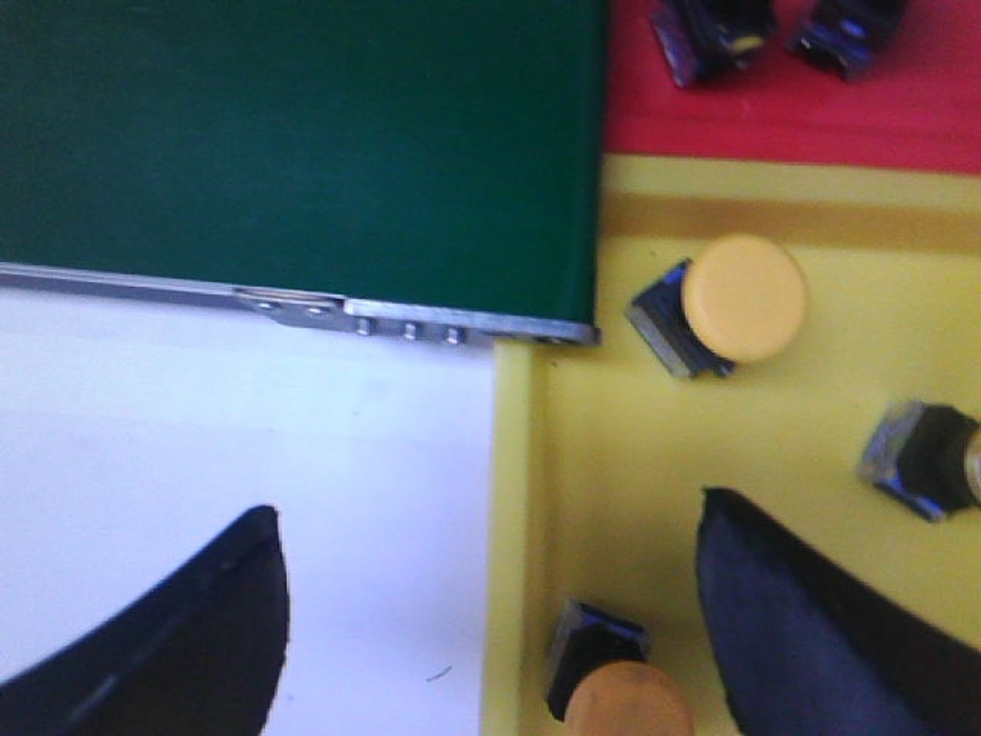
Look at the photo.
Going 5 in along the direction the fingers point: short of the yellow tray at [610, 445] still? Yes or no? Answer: Yes.
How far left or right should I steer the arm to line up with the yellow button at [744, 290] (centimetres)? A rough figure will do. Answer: Right 7 cm.
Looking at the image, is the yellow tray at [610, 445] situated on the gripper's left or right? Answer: Right.
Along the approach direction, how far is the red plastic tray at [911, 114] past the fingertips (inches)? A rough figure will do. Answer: 9 in.
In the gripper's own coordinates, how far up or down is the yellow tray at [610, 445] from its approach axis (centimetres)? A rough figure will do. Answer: Down 7 cm.
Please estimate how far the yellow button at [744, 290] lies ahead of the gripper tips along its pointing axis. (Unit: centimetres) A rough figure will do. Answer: 12 cm.
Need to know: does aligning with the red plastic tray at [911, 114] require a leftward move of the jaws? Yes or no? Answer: No.
